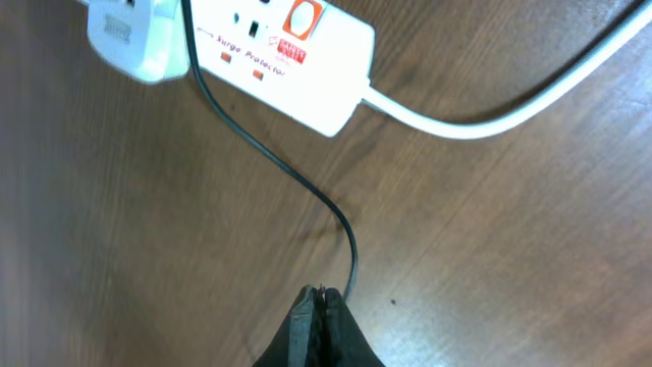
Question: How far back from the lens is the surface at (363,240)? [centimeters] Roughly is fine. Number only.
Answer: 26

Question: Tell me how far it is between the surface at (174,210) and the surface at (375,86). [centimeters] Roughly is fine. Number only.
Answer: 20

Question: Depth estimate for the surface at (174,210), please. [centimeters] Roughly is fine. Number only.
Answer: 29

